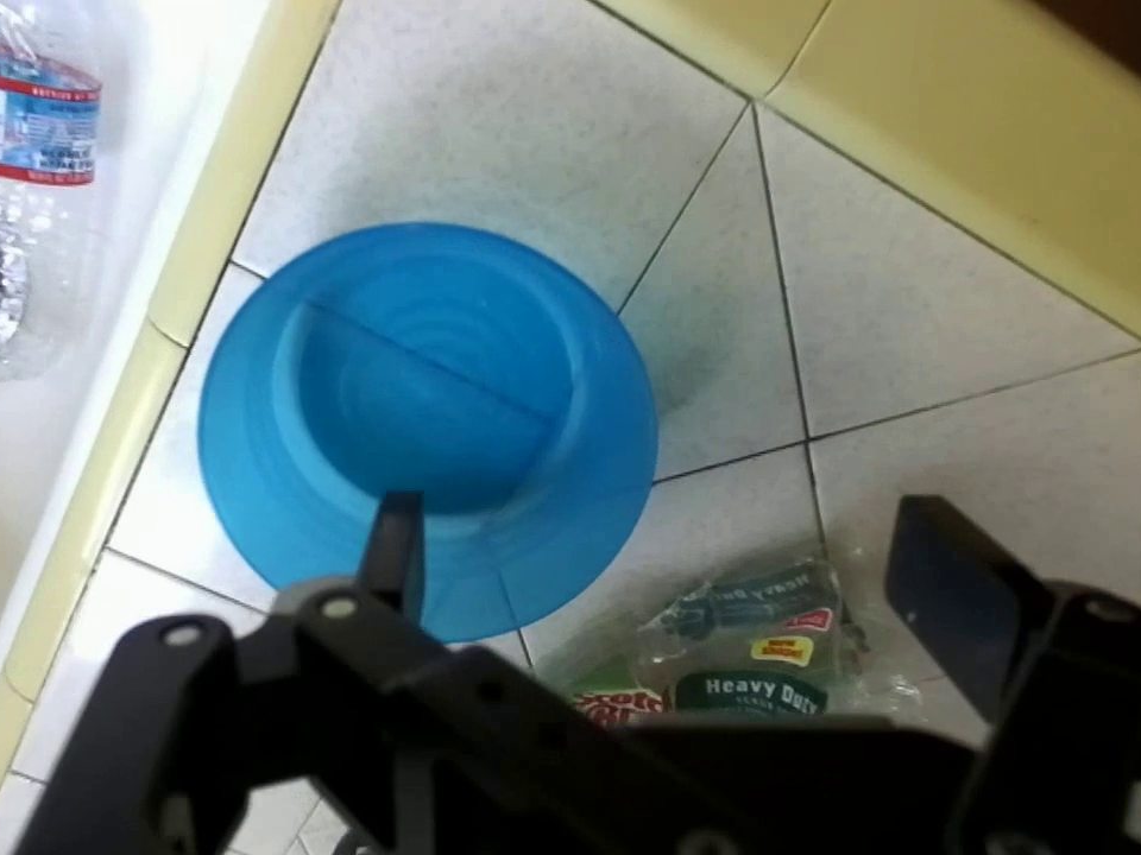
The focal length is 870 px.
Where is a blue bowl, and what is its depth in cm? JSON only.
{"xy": [426, 369], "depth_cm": 26.2}
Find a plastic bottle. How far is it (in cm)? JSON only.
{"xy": [8, 81], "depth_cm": 33.8}
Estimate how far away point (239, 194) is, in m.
0.242
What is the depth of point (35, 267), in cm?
38.8
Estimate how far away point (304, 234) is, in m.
0.247
